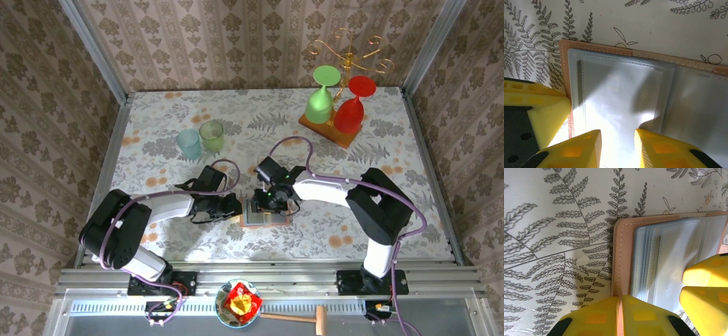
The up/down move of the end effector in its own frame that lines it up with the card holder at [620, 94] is 25 mm up.
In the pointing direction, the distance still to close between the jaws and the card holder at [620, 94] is 14 mm.
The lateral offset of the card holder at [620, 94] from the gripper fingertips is 1 mm right.
